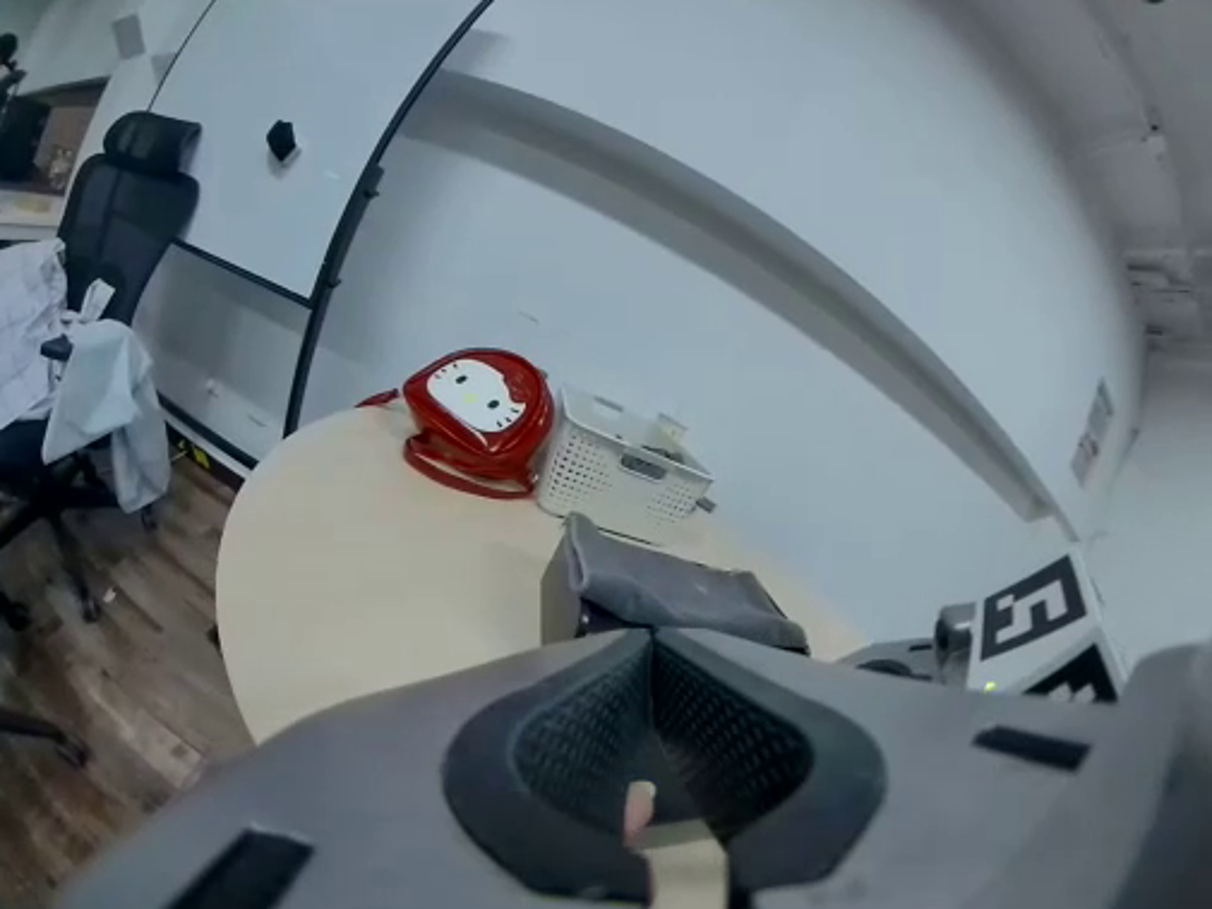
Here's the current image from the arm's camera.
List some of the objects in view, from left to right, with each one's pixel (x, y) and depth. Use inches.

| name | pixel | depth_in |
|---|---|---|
| red hello kitty bag | [483, 418] | 18.4 |
| white plastic basket | [608, 464] | 19.2 |
| gray fabric pouch | [639, 586] | 10.8 |

